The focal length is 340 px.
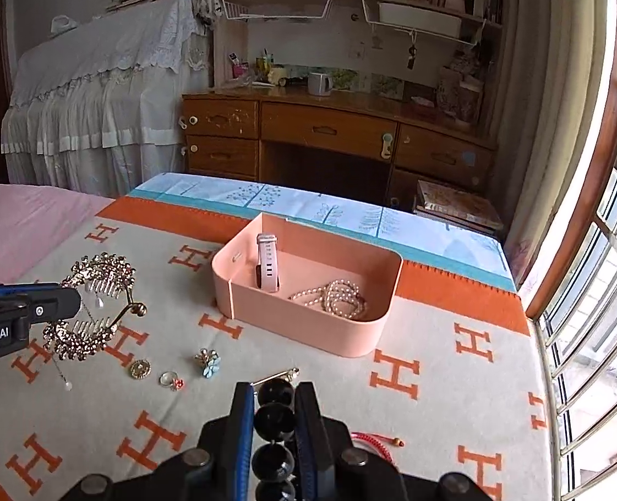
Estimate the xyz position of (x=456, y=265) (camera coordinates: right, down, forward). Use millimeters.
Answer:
(210, 15, 447)

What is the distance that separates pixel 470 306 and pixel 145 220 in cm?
47.5

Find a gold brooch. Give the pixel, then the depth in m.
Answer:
[139,368], 0.256 m

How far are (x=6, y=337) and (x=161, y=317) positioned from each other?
0.237m

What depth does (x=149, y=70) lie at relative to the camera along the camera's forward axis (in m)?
1.175

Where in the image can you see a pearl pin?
(278,375)

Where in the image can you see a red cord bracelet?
(374, 442)

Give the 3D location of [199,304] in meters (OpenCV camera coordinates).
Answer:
(-0.114, 0.056, 0.337)

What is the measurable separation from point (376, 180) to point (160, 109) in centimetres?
96.3

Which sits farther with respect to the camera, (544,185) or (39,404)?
(544,185)

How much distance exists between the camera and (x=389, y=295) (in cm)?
33.1

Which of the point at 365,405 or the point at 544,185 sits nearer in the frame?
the point at 365,405

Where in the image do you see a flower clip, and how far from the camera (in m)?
(208, 363), 0.263 m

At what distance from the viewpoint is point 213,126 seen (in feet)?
4.099

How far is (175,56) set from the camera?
1205mm

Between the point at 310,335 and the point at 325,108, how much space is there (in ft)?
3.244

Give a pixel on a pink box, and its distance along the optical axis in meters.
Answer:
(305, 319), 0.289 meters

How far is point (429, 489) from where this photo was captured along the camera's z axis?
0.208ft

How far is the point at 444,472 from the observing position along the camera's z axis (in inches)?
8.08

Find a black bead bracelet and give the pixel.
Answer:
(275, 453)

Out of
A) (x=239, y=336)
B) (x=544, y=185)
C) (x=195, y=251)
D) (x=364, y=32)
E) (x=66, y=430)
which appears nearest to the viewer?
(x=66, y=430)

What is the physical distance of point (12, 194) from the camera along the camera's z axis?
87.1 centimetres

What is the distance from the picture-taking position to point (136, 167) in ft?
4.361
